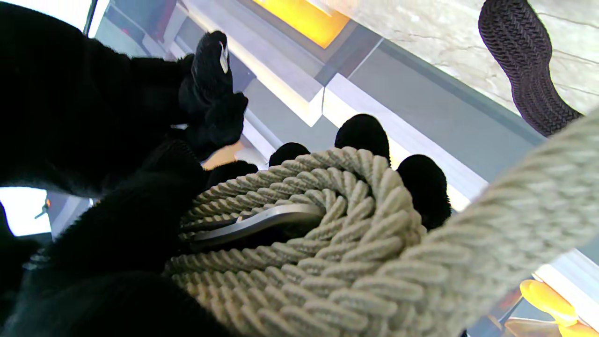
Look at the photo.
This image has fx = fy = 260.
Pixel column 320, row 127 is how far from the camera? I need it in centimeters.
45

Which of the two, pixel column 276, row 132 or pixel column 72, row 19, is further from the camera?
pixel column 72, row 19

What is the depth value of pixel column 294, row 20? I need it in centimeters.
50

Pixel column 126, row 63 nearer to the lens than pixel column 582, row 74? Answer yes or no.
Yes

